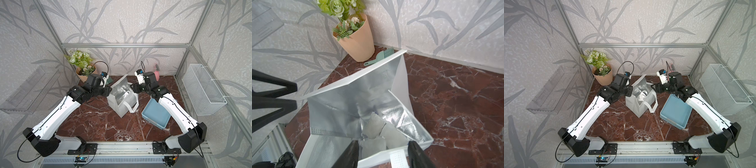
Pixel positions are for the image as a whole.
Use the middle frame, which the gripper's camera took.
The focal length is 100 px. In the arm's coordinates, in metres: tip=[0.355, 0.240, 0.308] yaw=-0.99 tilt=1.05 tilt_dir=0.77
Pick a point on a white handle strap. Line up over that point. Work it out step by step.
White handle strap: at (399, 162)
Going straight down, the gripper lands at: (394, 147)
Error right in the image ≈ 0.006 m
Error up in the image ≈ -0.015 m
Image right, in the arm's axes = (cos(yaw), sin(yaw)) = (cos(-0.99), sin(-0.99)) = (0.549, -0.836)
Image up, in the arm's axes = (-sin(yaw), cos(yaw)) = (0.836, 0.549)
Move = error right × image right + error up × image up = 0.006 × (0.549, -0.836) + (-0.015) × (0.836, 0.549) = (-0.009, -0.013) m
New position = tip + move = (0.355, 0.240) + (-0.009, -0.013) = (0.346, 0.227) m
Length of the move = √((-0.009)² + (-0.013)²) = 0.016 m
Lined up to begin with (within 0.02 m)? 0.016 < 0.02, so yes
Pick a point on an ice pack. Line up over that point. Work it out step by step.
Ice pack: at (375, 127)
Going straight down, the gripper lands at: (394, 147)
Error right in the image ≈ -0.120 m
Error up in the image ≈ 0.075 m
Image right, in the arm's axes = (cos(yaw), sin(yaw)) = (cos(-0.99), sin(-0.99)) = (0.549, -0.836)
Image up, in the arm's axes = (-sin(yaw), cos(yaw)) = (0.836, 0.549)
Move = error right × image right + error up × image up = -0.120 × (0.549, -0.836) + 0.075 × (0.836, 0.549) = (-0.003, 0.141) m
New position = tip + move = (0.355, 0.240) + (-0.003, 0.141) = (0.352, 0.381) m
Length of the move = √((-0.003)² + 0.141²) = 0.141 m
Lined up to begin with (within 0.02 m)? 0.141 ≥ 0.02, so no
